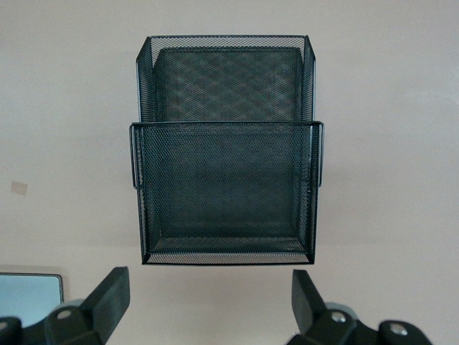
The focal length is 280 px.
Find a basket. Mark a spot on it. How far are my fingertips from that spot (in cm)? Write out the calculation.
Where the fingertips would meet: at (213, 274), depth ≈ 16.4 cm
Basket: at (226, 140), depth ≈ 51.4 cm
Ahead = object depth − fingertip depth = 51.4 − 16.4 = 35.0 cm
Right of the fingertips ≈ 0.3 cm
Down from the fingertips ≈ -12.1 cm
Total distance = √(ahead² + right² + down²) = √(35.0² + 0.3² + (-12.1)²) = 37.0 cm
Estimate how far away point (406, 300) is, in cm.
56.7
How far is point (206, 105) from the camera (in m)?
0.506
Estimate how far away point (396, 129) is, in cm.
51.3
